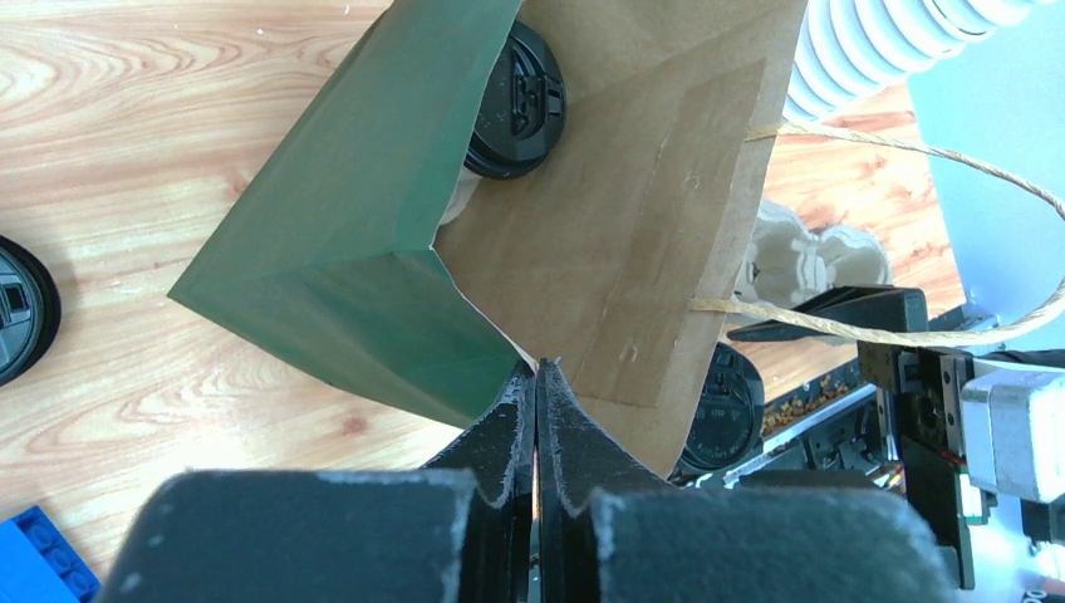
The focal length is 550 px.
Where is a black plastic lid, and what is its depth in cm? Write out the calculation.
Location: (523, 103)
Edge pixels: (504, 178), (543, 40)
Span in pixels = sqrt((543 - 504)^2 + (178 - 40)^2) = 143 px
True span: about 7.4 cm
Distance = focal length * true span / span in pixels = 550 * 7.4 / 143 = 28.5 cm
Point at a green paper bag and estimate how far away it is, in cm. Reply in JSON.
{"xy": [448, 300], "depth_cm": 12.9}
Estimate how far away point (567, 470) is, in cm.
7.7
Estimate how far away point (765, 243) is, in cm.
48.5
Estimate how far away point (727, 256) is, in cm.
18.0
